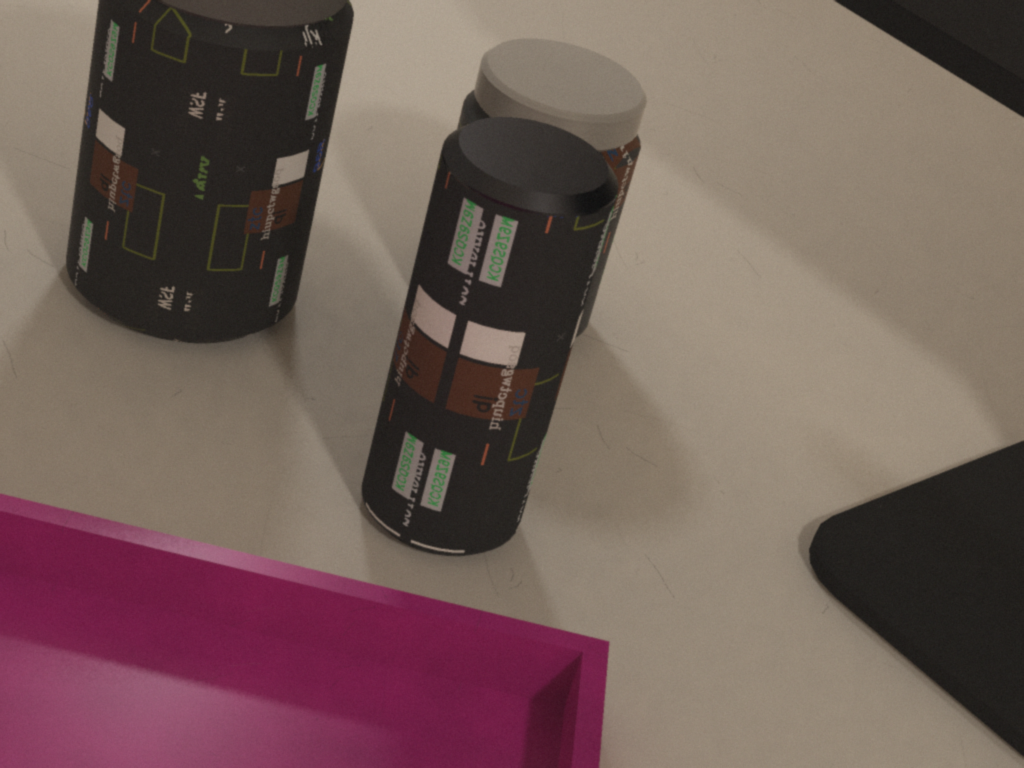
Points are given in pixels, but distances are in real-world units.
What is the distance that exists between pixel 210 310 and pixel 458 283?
0.139 metres

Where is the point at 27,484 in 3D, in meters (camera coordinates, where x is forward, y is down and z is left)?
(0.625, 0.031, 0.150)

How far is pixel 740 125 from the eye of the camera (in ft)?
3.164

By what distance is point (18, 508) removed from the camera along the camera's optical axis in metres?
0.576

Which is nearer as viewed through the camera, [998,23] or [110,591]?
[110,591]

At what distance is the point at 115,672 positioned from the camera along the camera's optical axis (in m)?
0.562

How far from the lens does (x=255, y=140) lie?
661mm

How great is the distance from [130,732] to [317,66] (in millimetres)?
232

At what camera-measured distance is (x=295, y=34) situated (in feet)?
2.131

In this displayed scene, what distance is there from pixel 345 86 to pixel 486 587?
338mm

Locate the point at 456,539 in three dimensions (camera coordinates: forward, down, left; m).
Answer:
(0.635, 0.049, 0.017)

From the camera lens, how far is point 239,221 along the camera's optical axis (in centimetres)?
67.8

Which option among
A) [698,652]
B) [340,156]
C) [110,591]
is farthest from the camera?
[340,156]

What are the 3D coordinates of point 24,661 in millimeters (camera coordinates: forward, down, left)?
(558, 77, 134)

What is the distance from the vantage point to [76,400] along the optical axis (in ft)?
2.185

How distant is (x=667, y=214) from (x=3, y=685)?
0.413 m

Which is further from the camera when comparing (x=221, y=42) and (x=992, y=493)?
(x=992, y=493)

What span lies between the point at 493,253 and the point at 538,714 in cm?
13.4

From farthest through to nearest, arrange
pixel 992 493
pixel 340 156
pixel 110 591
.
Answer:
pixel 340 156 > pixel 992 493 > pixel 110 591

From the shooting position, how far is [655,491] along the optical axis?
699 millimetres

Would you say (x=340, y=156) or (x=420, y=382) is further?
(x=340, y=156)

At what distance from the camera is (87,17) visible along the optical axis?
2.950 feet

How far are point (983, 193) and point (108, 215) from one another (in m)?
0.459
